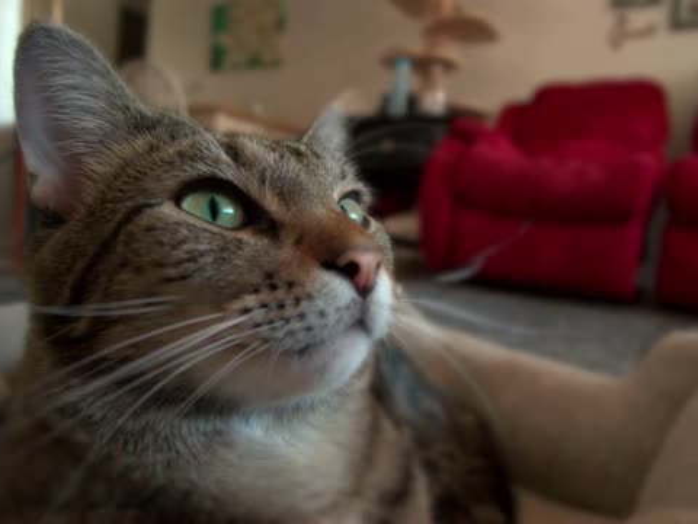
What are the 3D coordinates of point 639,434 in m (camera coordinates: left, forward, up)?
(-0.42, 0.89, -0.25)

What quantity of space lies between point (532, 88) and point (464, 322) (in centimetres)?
219

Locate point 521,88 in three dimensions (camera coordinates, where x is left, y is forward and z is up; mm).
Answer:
(-999, 3596, 1007)

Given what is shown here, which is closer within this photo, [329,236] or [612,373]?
[329,236]

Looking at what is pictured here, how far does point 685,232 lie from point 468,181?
834mm

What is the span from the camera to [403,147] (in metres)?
2.80

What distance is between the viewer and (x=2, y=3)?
2.30ft

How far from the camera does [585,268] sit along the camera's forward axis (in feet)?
7.66

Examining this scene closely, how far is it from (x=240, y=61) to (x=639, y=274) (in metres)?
3.26

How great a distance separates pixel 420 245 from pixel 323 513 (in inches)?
88.3

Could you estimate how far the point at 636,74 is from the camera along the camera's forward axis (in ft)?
10.5

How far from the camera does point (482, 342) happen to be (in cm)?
114

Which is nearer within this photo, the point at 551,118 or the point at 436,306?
the point at 436,306

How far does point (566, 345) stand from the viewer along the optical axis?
5.89 feet

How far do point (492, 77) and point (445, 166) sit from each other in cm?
133

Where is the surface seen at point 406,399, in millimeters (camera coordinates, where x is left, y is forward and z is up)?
(-83, 900, -197)

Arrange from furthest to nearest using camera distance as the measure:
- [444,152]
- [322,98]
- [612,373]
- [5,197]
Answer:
[322,98], [444,152], [612,373], [5,197]

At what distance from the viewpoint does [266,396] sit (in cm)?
46

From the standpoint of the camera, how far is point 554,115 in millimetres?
3100

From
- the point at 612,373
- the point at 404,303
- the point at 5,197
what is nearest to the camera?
the point at 404,303

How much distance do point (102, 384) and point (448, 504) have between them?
50 centimetres

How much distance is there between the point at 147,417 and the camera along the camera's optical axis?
1.62ft

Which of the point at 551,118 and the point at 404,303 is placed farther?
the point at 551,118
